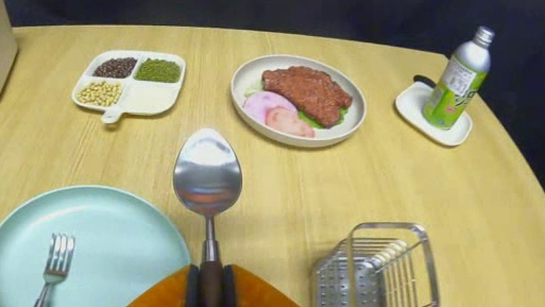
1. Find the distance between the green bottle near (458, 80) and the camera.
453 millimeters from the camera.
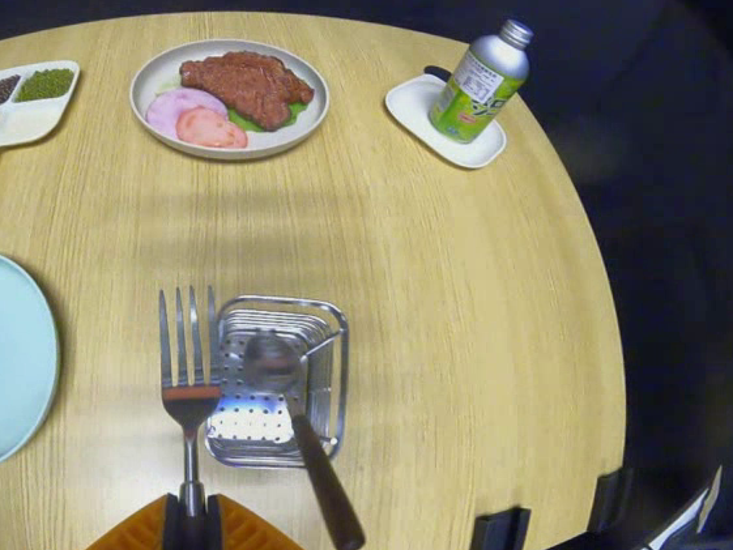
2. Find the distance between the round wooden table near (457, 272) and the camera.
395 millimeters from the camera.
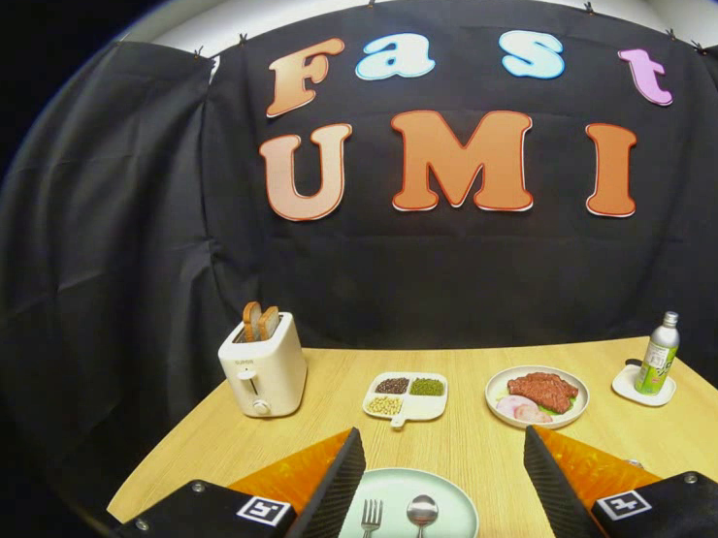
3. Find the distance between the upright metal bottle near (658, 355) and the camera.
352 millimeters from the camera.
